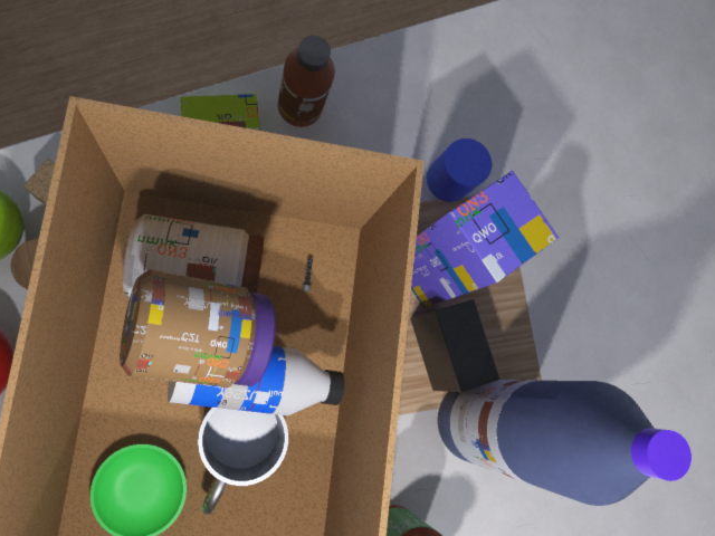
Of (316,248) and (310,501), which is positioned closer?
(310,501)

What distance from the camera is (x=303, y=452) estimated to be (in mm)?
648

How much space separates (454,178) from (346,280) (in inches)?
6.14

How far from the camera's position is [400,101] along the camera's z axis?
73.9 centimetres

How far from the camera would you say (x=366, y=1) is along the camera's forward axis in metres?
1.600

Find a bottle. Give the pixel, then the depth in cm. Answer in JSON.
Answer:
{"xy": [562, 437], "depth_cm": 44.7}

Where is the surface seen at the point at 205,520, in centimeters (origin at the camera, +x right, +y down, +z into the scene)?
(-14.8, 24.6, 61.9)

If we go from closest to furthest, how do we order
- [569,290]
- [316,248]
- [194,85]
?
1. [316,248]
2. [569,290]
3. [194,85]

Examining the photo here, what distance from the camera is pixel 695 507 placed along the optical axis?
0.727 m

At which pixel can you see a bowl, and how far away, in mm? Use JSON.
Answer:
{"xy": [137, 491], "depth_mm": 608}

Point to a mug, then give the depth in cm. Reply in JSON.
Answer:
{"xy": [240, 449], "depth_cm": 63.3}

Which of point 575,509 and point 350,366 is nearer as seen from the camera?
point 350,366

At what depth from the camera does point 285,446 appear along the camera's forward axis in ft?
1.844

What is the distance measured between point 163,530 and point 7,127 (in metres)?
1.124

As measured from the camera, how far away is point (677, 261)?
0.775 metres

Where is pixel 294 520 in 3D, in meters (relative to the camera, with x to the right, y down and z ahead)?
(-0.063, 0.252, 0.636)

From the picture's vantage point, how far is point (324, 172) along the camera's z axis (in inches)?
20.80

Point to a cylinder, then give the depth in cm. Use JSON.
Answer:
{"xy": [459, 170], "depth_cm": 66.8}

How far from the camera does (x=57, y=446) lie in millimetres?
540

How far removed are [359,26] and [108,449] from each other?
126.6 cm

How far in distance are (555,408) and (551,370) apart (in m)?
0.271
